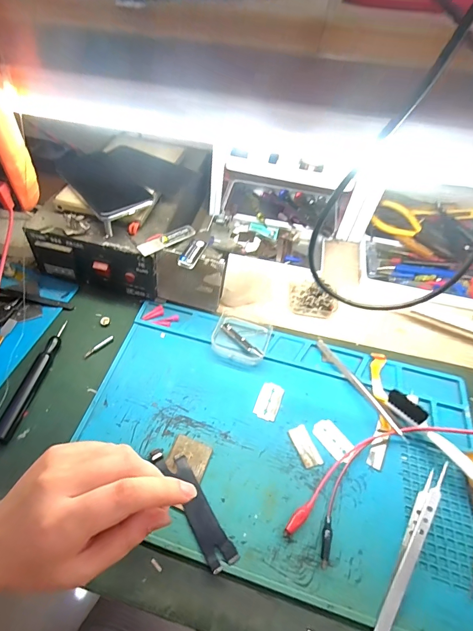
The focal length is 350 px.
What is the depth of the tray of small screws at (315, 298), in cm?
47.0
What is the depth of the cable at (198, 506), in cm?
31.0
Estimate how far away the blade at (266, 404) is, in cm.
37.3
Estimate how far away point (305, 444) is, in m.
0.34
